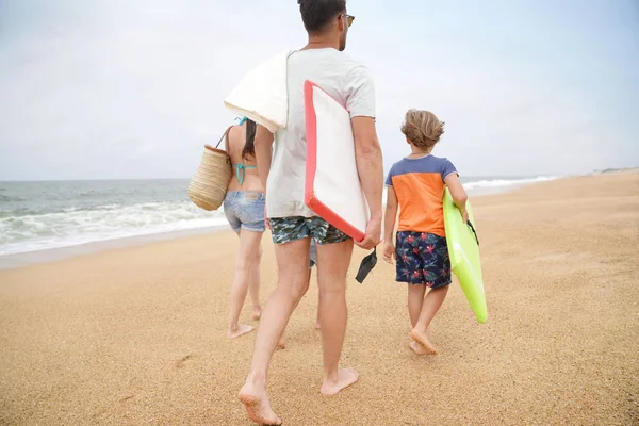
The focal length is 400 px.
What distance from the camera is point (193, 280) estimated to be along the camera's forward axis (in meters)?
4.52

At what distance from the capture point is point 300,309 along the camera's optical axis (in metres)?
3.40

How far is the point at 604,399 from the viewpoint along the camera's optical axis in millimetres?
1796

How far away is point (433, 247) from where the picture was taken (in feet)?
8.00

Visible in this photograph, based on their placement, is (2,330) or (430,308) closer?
(430,308)

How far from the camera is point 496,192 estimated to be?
18.1 meters

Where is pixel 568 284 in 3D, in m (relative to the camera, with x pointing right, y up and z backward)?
(2.09, -0.61, -3.37)

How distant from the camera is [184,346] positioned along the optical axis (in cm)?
274

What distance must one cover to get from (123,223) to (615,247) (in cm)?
1093

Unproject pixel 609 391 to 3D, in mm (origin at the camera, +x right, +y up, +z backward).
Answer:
(1344, -826, -1851)

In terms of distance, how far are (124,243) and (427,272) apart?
6801 millimetres

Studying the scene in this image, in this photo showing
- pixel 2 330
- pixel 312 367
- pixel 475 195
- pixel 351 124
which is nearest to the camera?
pixel 351 124

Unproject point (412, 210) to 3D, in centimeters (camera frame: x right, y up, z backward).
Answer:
(59, 2, -253)

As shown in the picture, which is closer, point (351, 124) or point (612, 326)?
point (351, 124)

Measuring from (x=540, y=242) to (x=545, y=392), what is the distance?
3560 millimetres

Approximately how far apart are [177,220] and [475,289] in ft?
34.7

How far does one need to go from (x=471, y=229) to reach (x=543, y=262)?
207 cm

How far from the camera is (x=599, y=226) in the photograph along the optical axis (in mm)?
5457

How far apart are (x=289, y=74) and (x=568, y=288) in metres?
2.93

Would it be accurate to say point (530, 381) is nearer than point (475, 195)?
Yes

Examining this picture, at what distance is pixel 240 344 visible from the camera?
2.74 metres

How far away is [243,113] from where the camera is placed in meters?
1.72

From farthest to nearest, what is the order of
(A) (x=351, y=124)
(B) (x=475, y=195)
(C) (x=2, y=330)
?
(B) (x=475, y=195) → (C) (x=2, y=330) → (A) (x=351, y=124)
